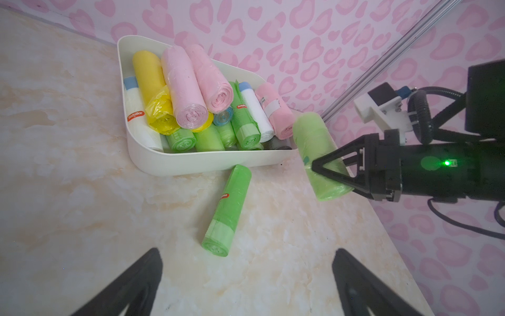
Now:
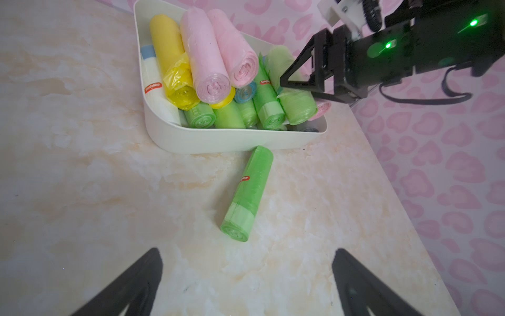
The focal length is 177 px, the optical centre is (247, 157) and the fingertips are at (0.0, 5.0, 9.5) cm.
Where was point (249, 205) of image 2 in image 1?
[228, 221]
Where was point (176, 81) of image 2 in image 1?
[157, 110]
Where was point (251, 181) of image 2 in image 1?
[230, 198]
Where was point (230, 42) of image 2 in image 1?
[207, 75]
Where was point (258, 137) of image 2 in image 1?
[236, 157]
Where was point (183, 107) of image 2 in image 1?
[164, 132]
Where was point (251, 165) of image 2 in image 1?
[230, 183]
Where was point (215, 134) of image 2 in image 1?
[195, 157]
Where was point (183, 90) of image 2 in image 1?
[165, 118]
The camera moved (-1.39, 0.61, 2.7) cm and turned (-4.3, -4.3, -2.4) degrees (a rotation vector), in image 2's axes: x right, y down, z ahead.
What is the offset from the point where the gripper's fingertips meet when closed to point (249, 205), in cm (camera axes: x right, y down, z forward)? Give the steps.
Same point in image 1: (228, 221)
Lens distortion: small, but non-square pixels can throw off triangulation
Depth ≈ 24.8 cm
Right of the camera ≈ 0.3 cm
Down from the camera ≈ 6.3 cm
From the fingertips = (right, down, depth) - fingertips = (0.3, 6.3, 24.8) - (0.0, 5.0, 9.5) = (0.3, 1.3, 15.3) cm
Would the fingertips close on that exact spot? no
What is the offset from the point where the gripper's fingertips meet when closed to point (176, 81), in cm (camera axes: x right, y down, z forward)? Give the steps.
Same point in image 1: (157, 110)
Lens distortion: small, but non-square pixels can throw off triangulation
Depth ≈ 23.4 cm
Right of the camera ≈ -9.4 cm
Down from the camera ≈ -9.4 cm
From the fingertips = (right, down, depth) - fingertips = (-9.4, -9.4, 23.4) - (0.0, 5.0, 9.5) = (-9.4, -14.4, 13.9) cm
Would the fingertips close on that exact spot? no
